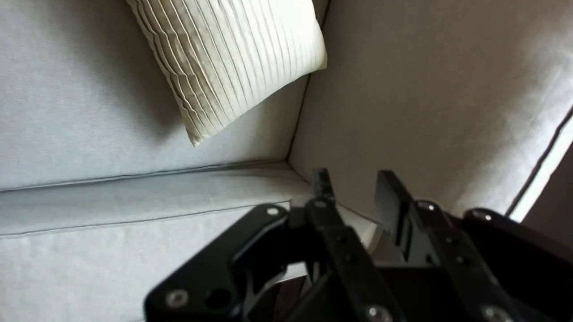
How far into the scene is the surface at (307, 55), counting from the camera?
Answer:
Maybe 0.521 metres.
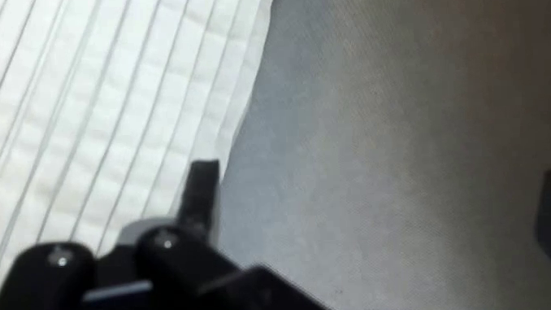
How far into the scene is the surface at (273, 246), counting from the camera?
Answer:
Maybe 0.366 metres.
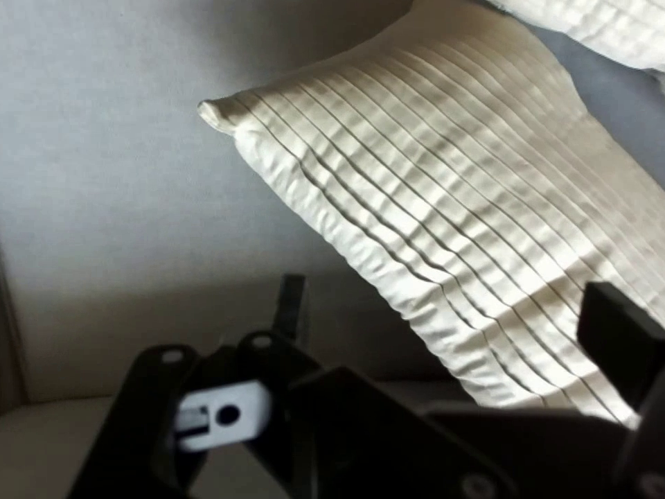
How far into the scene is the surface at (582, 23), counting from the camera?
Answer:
Maybe 0.377 metres.
